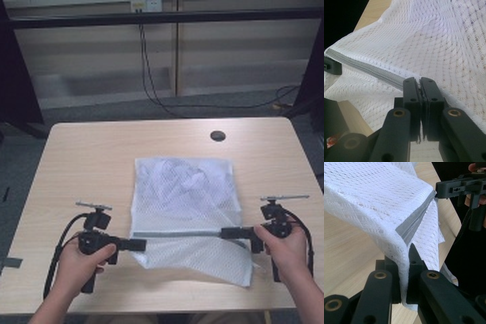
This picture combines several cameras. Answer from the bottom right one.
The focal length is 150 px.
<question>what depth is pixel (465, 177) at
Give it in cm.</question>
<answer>28.2</answer>
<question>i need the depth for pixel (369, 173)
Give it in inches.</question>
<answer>8.1</answer>
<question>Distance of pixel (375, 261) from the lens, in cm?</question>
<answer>18.7</answer>
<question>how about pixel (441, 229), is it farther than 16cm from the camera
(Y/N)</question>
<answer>Y.</answer>
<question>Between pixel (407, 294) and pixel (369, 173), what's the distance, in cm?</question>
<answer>18.6</answer>
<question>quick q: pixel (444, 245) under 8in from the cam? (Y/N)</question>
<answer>N.</answer>
